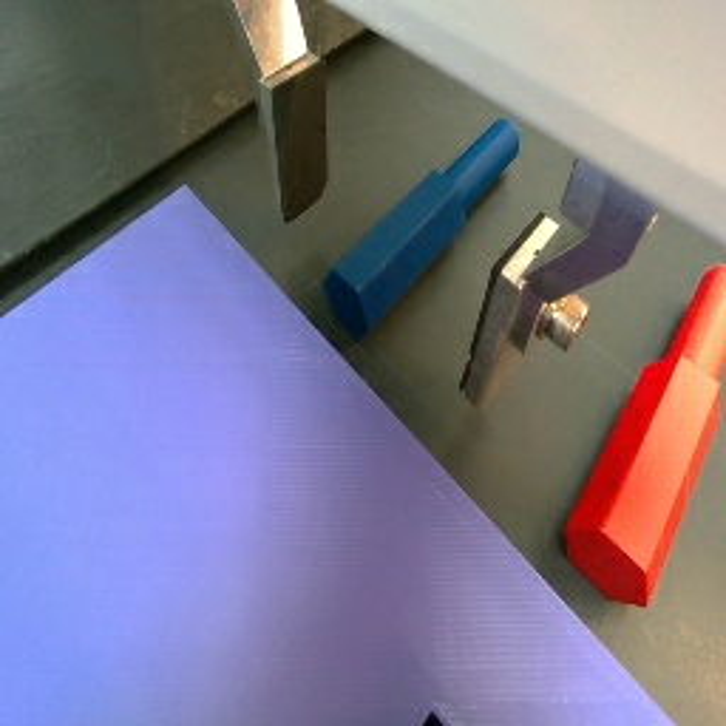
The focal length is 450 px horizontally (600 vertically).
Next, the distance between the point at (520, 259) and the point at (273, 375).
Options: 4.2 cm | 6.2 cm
6.2 cm
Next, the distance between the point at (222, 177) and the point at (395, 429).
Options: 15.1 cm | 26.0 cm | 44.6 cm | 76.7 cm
15.1 cm
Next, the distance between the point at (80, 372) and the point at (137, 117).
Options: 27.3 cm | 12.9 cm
12.9 cm
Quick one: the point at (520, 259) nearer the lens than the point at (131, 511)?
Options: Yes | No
No
